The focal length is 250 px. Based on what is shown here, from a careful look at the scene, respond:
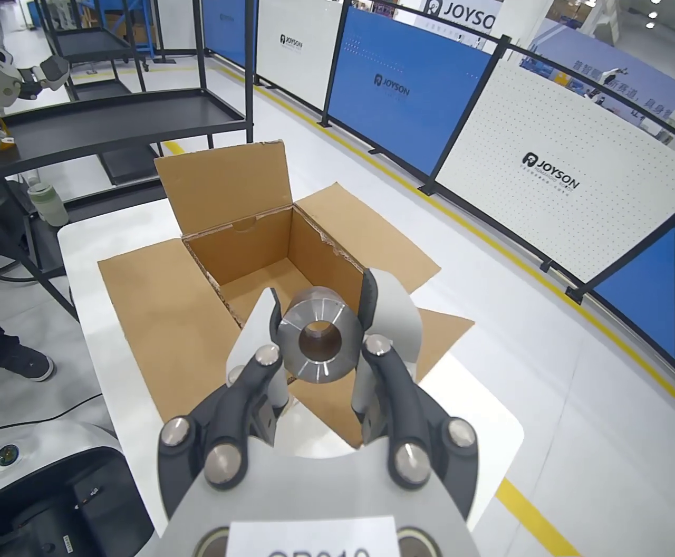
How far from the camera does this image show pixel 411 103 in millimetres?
2123

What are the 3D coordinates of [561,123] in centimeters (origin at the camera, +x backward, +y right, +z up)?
(-148.6, 155.1, 106.2)

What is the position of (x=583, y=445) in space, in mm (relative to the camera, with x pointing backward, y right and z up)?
(-1121, 1256, -776)

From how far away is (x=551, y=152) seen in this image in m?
1.60

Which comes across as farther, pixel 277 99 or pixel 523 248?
pixel 277 99

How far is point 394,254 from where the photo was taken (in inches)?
18.19

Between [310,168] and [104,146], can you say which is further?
[310,168]

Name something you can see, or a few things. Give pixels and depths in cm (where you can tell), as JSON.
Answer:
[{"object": "grey metal cylinder", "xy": [317, 339], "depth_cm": 12.1}, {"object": "box", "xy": [274, 263], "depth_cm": 61.8}, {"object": "green bottle", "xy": [48, 203]}]

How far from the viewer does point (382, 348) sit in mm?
87

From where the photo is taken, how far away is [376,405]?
0.281 feet

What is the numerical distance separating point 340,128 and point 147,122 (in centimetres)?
255.2

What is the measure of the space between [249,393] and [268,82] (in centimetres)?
418.7

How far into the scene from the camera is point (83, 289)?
1.604ft

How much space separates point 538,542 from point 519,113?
7.776 feet

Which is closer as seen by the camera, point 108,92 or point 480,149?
point 108,92

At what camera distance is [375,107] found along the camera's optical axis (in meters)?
2.38

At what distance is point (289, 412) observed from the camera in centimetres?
43.4

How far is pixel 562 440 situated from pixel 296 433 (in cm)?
145.2
